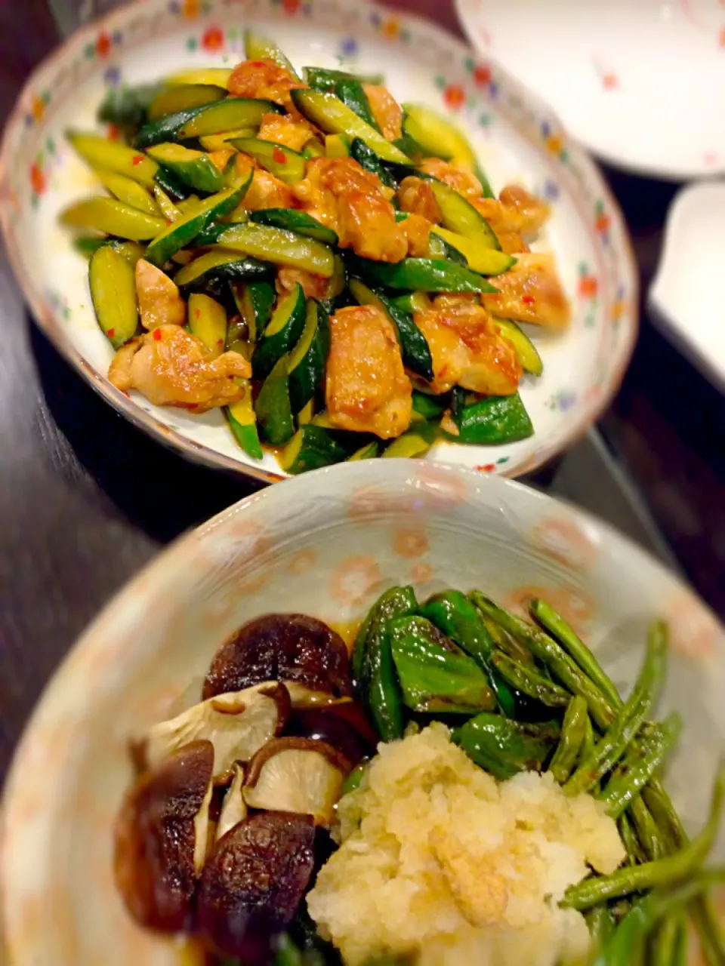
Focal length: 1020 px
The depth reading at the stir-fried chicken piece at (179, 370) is 34.2 cm.
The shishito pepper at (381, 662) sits 31.6 cm from the camera.
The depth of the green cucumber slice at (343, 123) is 41.0 cm.
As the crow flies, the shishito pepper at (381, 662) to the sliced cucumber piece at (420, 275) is 15.2 cm.
